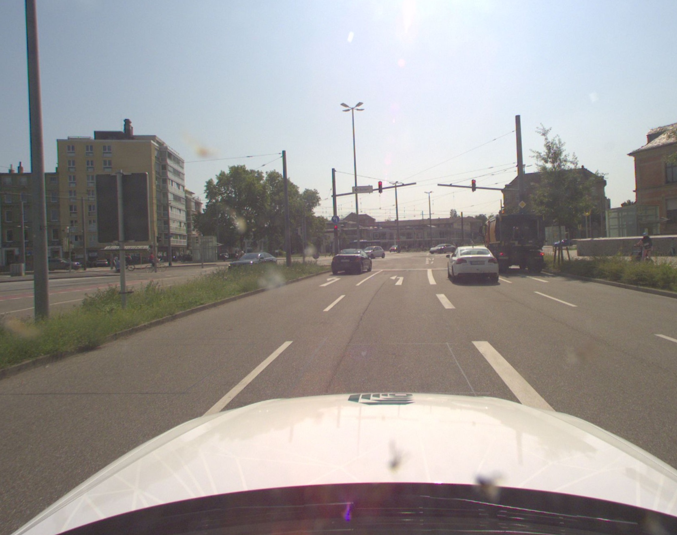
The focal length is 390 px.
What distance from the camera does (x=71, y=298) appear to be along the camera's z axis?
15.5 metres

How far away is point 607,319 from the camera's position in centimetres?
736

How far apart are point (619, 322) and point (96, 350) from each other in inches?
357

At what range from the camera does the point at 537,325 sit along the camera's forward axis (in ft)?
23.2

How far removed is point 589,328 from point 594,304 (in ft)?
9.83

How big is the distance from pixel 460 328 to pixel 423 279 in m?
10.2

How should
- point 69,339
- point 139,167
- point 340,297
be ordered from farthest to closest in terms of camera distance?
point 139,167, point 340,297, point 69,339

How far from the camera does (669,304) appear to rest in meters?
8.68

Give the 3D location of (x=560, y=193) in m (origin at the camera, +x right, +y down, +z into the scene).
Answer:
(11.28, -3.66, 18.71)

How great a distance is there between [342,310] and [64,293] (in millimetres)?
14636

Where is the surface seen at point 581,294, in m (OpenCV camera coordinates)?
(7.17, 0.78, 10.95)

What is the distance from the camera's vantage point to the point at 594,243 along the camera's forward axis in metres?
29.9

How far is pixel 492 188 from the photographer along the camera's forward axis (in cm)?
2779

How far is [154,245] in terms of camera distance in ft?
32.1

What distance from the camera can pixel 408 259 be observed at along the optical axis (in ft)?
137

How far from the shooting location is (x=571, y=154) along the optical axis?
751 inches

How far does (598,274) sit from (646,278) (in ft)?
10.6

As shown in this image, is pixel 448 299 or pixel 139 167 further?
pixel 139 167

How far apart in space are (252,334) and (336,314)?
2366 mm

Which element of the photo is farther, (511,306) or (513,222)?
(513,222)

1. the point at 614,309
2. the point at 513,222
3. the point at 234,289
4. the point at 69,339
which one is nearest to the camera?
the point at 69,339

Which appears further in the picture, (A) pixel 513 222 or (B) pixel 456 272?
(A) pixel 513 222

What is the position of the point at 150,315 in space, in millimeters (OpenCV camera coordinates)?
(-3711, 927, 8376)
